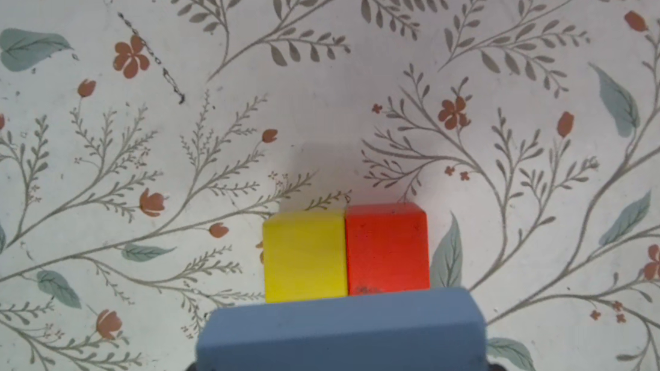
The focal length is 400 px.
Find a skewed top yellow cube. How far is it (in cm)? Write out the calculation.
Location: (302, 236)
Edge pixels: (264, 258), (345, 254)
Size in pixels = √((345 − 264)² + (258 − 254)²) = 81 px
Actual size ≈ 2.9 cm
Depth = focal length × actual size ÷ size in pixels = 400 × 2.9 ÷ 81 = 14.3 cm
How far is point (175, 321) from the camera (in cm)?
17.7
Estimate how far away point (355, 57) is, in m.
0.175
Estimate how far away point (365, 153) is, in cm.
17.5
